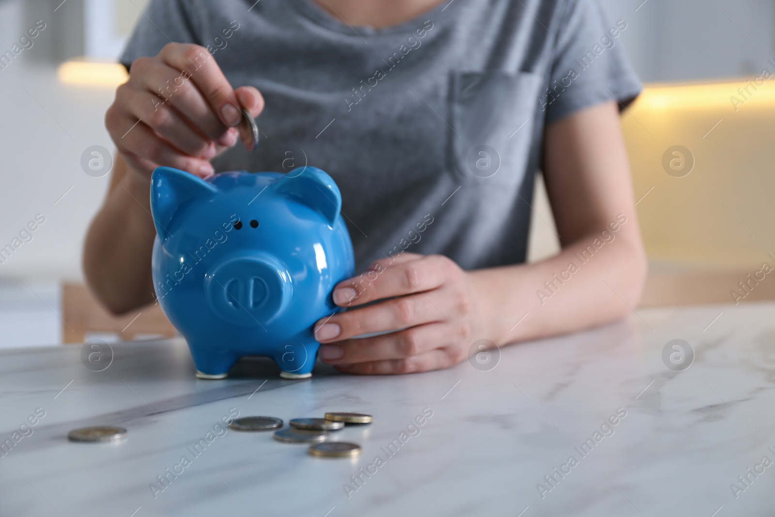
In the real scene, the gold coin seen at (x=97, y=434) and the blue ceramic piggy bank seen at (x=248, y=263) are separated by 110 millimetres, point to point.
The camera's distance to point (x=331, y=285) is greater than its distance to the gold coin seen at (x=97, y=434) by 95 millimetres.
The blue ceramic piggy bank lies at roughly 480 millimetres from the camera.
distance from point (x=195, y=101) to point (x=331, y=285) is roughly 118 millimetres
